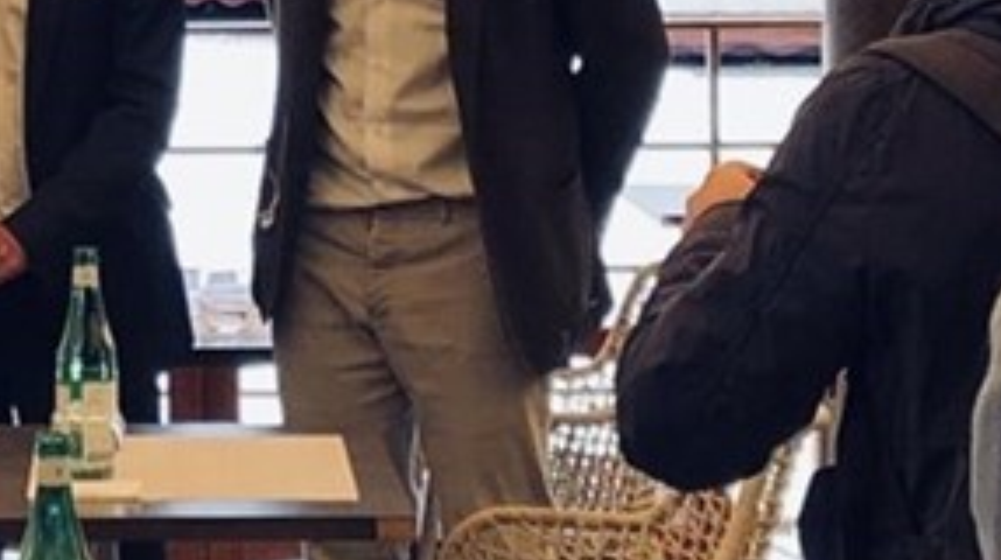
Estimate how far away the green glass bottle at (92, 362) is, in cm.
365.0
